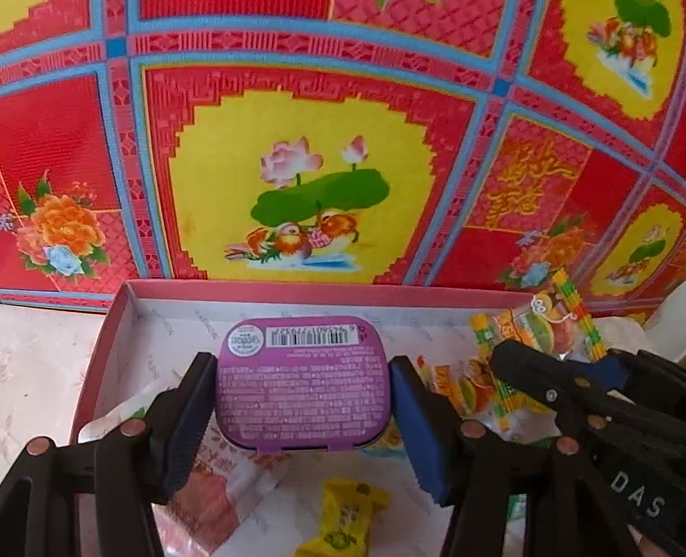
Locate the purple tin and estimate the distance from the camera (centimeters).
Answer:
(302, 382), 10.5 centimeters

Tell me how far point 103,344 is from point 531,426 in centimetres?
25.3

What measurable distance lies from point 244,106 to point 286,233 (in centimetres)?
6.5

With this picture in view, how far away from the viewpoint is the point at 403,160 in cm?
13.8

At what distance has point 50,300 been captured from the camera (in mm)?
162

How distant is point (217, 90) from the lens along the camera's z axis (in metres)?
0.102

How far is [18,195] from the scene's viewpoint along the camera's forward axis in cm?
10.5

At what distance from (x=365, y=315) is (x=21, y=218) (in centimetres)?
20.6

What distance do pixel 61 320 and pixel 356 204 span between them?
19.5 centimetres

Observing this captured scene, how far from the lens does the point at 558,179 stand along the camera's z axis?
0.509ft

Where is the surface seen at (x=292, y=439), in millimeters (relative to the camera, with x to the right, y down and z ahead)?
(-14, 49, 95)

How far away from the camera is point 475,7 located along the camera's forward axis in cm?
8.9

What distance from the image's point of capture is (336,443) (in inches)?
3.81

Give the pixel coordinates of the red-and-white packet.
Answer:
(214, 494)

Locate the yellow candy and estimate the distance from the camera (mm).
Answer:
[343,525], 116 mm

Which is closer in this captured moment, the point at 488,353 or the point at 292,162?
the point at 292,162

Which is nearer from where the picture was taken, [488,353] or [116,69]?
[116,69]

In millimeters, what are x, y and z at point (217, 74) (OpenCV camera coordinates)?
(-42, -71, 98)

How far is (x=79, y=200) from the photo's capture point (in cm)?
11.9

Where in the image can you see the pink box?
(113,315)
